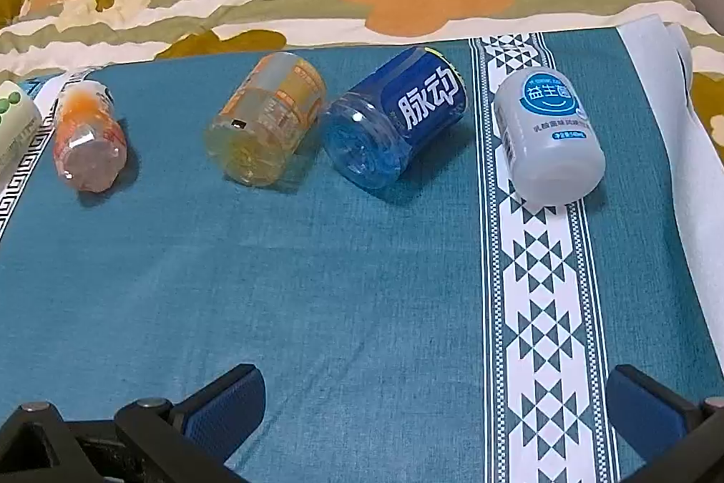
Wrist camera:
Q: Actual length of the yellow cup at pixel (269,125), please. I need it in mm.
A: Around 97 mm, longest side.
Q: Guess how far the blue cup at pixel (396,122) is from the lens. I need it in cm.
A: I'd say 31.6 cm.
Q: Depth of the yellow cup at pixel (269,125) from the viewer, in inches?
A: Approximately 12.7 in.
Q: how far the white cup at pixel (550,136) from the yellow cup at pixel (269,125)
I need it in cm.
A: approx 17.4 cm
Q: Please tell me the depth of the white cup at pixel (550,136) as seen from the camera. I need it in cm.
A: About 30.2 cm.
